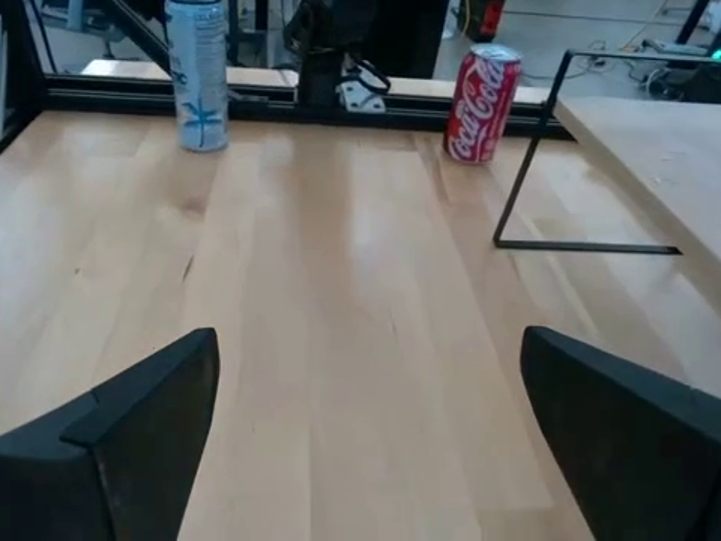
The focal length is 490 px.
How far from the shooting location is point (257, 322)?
14.15 inches

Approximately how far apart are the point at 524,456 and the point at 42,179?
1.628 feet

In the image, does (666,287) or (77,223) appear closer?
(77,223)

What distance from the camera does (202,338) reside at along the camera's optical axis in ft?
0.31

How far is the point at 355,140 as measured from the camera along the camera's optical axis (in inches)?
23.81

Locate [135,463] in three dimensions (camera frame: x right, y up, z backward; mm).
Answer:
(-32, -27, -65)

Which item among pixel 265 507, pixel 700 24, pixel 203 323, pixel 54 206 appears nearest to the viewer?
pixel 265 507

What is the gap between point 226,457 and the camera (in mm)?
277

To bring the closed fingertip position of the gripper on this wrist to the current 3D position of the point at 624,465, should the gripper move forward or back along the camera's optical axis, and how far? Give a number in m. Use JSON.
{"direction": "back", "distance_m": 0.031}

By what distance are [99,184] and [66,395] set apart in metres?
0.26

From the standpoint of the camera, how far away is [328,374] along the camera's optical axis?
33.3cm

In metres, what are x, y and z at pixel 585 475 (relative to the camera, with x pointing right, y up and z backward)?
(0.039, -0.036, -0.088)

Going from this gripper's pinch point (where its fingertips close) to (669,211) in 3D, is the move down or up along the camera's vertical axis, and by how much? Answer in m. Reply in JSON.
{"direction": "up", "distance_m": 0.049}

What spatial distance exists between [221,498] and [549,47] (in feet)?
14.15

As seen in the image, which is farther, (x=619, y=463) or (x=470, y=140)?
(x=470, y=140)

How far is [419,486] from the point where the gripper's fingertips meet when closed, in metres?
0.20

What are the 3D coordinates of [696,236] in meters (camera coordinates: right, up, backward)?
(0.164, 0.017, -0.250)

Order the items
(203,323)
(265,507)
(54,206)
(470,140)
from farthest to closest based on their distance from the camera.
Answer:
(470,140)
(54,206)
(203,323)
(265,507)

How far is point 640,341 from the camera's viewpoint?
1.306ft

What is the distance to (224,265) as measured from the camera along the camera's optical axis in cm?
40.2

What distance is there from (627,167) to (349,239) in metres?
0.23

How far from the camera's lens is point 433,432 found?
1.018 feet

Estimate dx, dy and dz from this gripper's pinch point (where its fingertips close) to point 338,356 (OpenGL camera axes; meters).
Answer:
(-0.018, -0.043, -0.236)

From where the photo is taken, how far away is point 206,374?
9.1cm

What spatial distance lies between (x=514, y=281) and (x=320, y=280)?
0.17 meters

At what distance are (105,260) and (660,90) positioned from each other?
412.6cm

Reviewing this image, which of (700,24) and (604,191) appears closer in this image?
(604,191)
